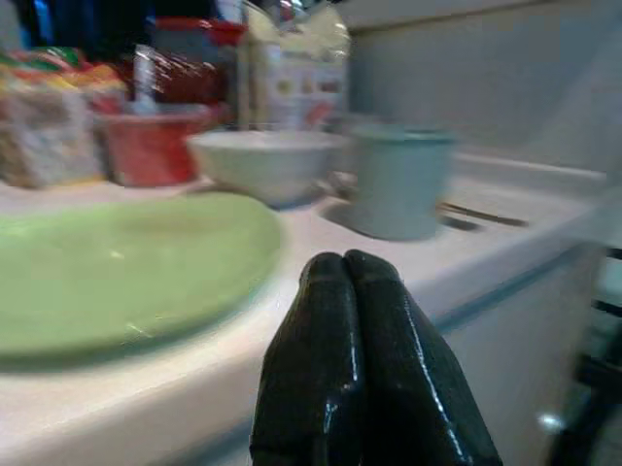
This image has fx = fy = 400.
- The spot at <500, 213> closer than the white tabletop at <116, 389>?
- nope
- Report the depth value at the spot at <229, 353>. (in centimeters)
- 17.1 cm
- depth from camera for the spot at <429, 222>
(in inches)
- 12.3 in
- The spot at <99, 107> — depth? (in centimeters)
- 50.9 cm
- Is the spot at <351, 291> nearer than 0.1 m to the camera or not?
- yep
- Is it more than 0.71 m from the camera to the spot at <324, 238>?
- nope
